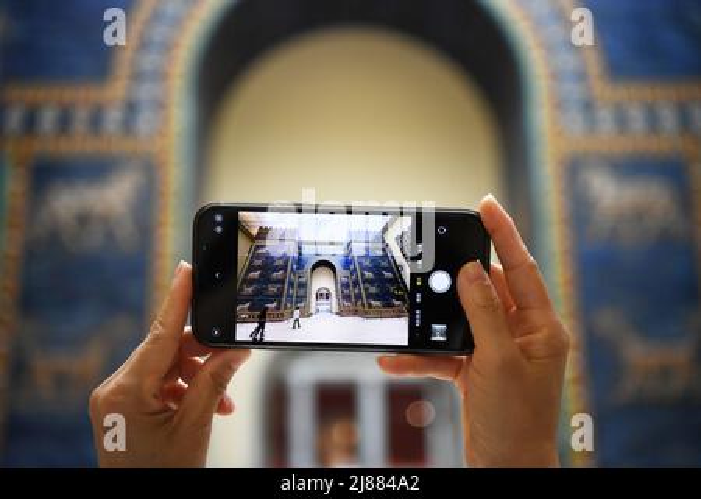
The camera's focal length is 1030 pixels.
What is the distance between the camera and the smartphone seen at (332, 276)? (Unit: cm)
roughly 51.7 cm
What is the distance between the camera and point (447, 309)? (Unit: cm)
roughly 50.9 cm
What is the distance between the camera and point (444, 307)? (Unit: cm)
roughly 51.0 cm
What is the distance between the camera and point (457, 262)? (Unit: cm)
roughly 51.4 cm
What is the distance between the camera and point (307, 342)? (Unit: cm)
roughly 50.5 cm
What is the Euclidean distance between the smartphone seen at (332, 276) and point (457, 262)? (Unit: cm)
roughly 6.2 cm
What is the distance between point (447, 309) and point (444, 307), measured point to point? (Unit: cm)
roughly 0.2 cm
